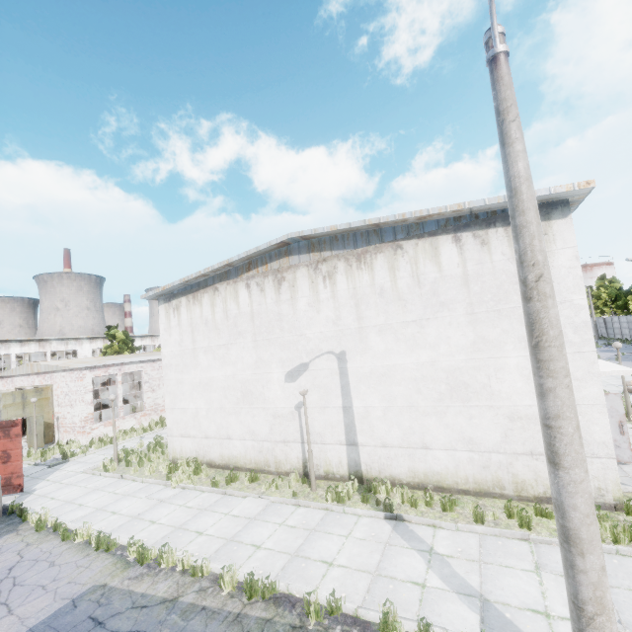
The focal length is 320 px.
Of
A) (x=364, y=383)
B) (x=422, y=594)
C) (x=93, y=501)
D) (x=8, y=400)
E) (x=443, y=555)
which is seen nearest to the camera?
(x=422, y=594)

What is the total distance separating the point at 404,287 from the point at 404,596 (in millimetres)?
7636

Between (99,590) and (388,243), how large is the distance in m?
11.7

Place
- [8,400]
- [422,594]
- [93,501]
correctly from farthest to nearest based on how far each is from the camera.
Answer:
[8,400] > [93,501] > [422,594]

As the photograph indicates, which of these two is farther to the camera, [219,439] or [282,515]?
[219,439]

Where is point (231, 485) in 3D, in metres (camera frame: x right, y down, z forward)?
(-3.16, 6.33, 11.81)

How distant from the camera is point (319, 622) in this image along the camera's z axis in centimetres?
564

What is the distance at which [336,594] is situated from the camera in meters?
6.21

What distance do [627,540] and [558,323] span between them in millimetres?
6632

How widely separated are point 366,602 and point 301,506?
160 inches

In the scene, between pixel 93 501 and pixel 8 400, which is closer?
pixel 93 501

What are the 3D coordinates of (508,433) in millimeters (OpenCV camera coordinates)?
(5385, 3281, 8859)

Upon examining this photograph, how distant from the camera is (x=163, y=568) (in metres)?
7.57

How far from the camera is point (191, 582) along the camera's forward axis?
23.0 feet

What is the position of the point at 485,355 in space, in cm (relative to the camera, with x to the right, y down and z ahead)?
(490, 116, 915)

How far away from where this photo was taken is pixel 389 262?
1047cm

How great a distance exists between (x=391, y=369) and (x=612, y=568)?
6.20 meters

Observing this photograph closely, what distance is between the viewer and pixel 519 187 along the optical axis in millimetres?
4121

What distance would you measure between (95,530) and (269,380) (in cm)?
681

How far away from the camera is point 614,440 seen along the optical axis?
10.1m

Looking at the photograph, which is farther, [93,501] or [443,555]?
[93,501]

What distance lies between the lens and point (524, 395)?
8703 mm

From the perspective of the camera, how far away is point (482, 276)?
923 cm
